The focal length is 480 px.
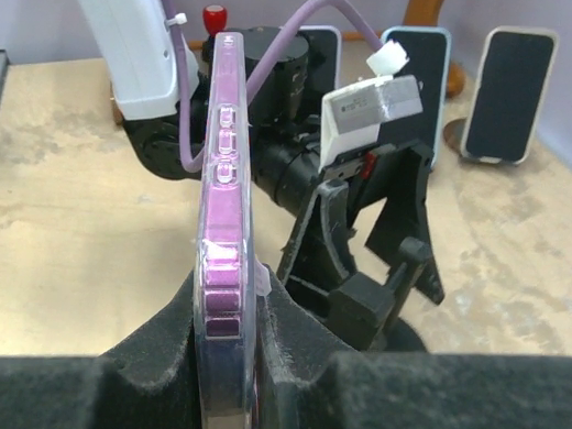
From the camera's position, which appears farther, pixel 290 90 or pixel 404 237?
pixel 404 237

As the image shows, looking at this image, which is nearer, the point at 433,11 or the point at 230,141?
the point at 230,141

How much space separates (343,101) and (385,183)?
0.321ft

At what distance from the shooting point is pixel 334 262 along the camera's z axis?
316 millimetres

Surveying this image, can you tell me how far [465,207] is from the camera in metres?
0.561

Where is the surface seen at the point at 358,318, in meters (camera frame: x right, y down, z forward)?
(0.046, 0.069, 0.320)

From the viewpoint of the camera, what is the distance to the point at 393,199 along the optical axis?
15.39 inches

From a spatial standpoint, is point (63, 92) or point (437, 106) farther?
point (63, 92)

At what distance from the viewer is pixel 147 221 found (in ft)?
1.628

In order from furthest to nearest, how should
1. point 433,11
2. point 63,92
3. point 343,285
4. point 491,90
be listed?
1. point 433,11
2. point 63,92
3. point 491,90
4. point 343,285

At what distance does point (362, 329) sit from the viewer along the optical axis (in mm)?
322

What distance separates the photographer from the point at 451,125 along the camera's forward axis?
2.171 feet

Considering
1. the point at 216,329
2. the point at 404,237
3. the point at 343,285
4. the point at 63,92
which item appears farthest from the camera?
the point at 63,92

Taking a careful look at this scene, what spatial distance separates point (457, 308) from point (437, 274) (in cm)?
9.5

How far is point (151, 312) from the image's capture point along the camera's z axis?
1.375ft

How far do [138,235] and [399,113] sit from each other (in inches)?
11.81

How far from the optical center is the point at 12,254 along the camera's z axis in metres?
0.447

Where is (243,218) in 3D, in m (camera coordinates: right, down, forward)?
(-0.008, 0.001, 0.091)

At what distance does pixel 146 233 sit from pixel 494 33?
447 mm

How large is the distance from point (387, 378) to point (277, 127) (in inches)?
13.38

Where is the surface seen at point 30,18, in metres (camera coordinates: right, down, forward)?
(-0.389, -0.299, 0.690)

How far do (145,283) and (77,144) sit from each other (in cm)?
24.1

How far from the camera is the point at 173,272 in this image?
454 mm
